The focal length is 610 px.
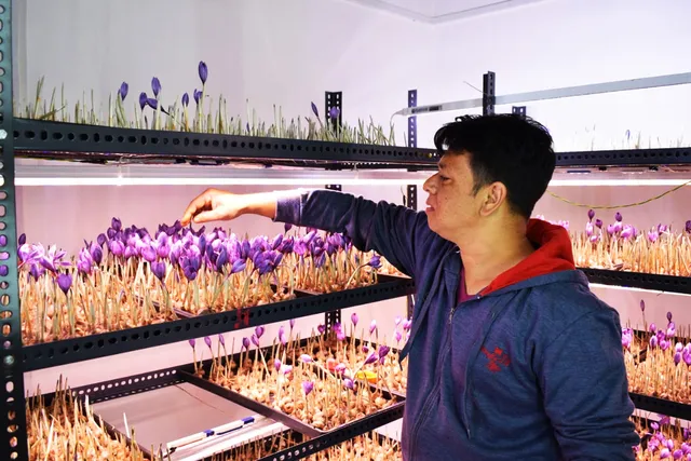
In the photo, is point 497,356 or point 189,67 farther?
point 189,67

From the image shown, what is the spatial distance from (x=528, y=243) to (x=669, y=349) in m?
1.58

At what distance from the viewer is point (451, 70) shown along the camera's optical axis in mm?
4094

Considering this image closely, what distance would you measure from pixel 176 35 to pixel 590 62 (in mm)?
2335

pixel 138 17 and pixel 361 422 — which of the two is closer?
pixel 361 422

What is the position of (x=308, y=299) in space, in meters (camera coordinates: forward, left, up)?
(1.70, 0.10, -0.19)

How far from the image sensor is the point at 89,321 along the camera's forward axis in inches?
54.2

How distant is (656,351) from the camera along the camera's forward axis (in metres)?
2.62

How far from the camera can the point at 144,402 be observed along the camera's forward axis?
6.88 ft

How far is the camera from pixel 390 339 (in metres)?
3.82

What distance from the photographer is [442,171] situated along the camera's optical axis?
1450 mm

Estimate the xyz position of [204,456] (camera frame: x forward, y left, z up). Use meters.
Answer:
(1.63, 0.38, -0.61)

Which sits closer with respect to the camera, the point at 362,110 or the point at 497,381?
the point at 497,381

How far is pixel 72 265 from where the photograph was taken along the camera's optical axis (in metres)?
1.54

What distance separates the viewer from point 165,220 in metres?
2.57

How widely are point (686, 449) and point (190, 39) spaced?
8.66ft

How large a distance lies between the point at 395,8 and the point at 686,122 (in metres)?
1.80

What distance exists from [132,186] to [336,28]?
160 cm

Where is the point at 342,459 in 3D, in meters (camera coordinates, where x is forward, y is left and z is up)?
(2.13, 0.01, -0.80)

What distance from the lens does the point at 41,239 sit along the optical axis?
220 cm

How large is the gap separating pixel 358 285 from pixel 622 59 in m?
2.39

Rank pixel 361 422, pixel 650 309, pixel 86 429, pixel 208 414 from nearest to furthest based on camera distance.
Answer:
pixel 86 429 < pixel 361 422 < pixel 208 414 < pixel 650 309

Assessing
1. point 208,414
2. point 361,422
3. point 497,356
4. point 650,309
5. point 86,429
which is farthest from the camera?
point 650,309
